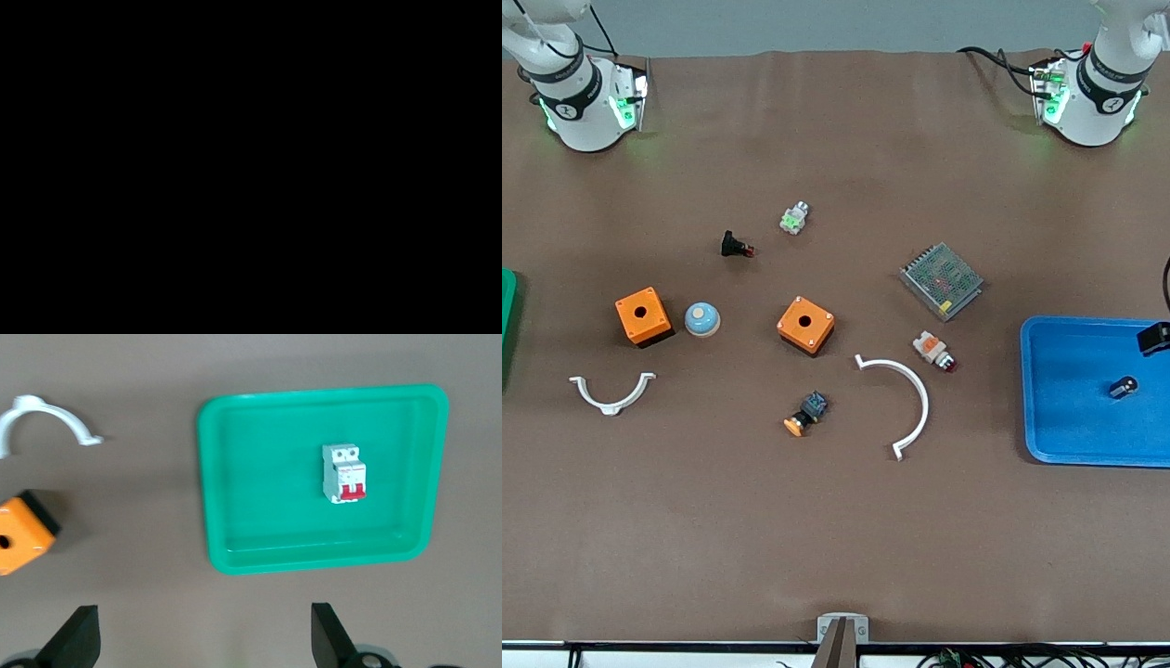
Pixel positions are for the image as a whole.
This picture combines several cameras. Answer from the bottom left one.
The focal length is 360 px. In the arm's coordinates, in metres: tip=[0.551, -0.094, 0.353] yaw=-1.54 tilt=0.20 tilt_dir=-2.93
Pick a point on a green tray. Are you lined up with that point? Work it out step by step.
Green tray: at (227, 534)
Where the gripper would land: (208, 446)
Offset right in the image ≈ 0.024 m
Offset up in the image ≈ -0.143 m
Image right, in the arm's axes = (cos(yaw), sin(yaw)) = (cos(-1.54), sin(-1.54)) = (0.031, -1.000)
Image up, in the arm's axes = (-sin(yaw), cos(yaw)) = (1.000, 0.031)
Move = offset right × image right + offset up × image up = 0.024 × (0.031, -1.000) + (-0.143) × (1.000, 0.031) = (-0.142, -0.028) m
New position = tip + move = (0.551, -0.094) + (-0.142, -0.028) = (0.409, -0.122) m
Length of the move = √((-0.142)² + (-0.028)²) = 0.145 m
Lined up (within 0.02 m)? 0.145 ≥ 0.02, so no
